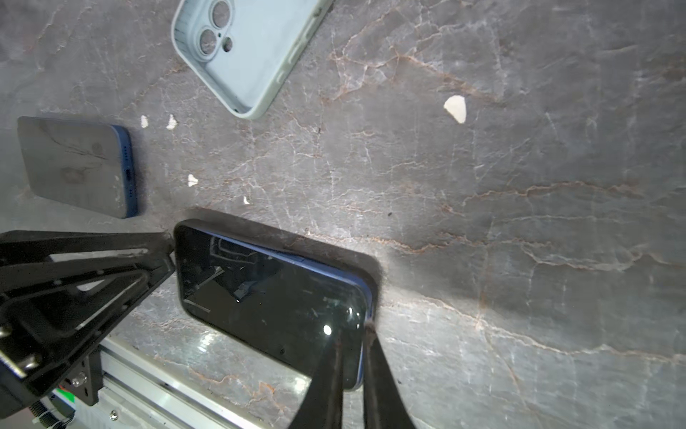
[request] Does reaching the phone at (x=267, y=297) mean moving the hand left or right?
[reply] left
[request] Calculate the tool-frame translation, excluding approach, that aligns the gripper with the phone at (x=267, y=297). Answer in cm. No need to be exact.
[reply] 5 left, then 3 down
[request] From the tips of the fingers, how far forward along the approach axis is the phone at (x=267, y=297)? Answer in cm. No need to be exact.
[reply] 5
